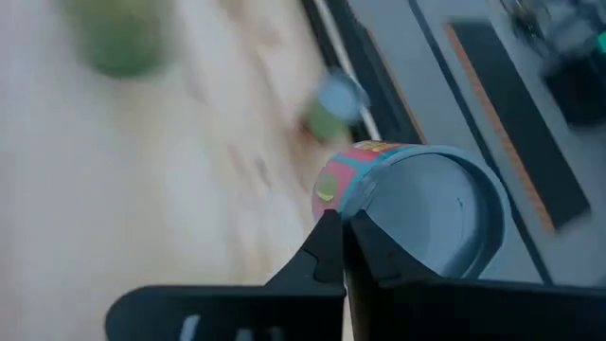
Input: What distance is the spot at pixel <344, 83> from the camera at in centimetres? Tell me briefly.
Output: The estimated depth of the spot at pixel <344, 83> from the camera is 38.3 cm.
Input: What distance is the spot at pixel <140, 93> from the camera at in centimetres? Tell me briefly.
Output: The estimated depth of the spot at pixel <140, 93> from the camera is 37.3 cm.
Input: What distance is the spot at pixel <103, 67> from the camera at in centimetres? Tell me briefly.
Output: The estimated depth of the spot at pixel <103, 67> from the camera is 36.7 cm.
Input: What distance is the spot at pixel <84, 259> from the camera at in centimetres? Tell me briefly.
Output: The estimated depth of the spot at pixel <84, 259> from the camera is 30.4 cm.
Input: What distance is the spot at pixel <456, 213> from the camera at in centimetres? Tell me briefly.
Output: The estimated depth of the spot at pixel <456, 213> from the camera is 13.3 cm.
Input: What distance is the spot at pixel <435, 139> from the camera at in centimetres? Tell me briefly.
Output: The estimated depth of the spot at pixel <435, 139> from the camera is 176.5 cm.
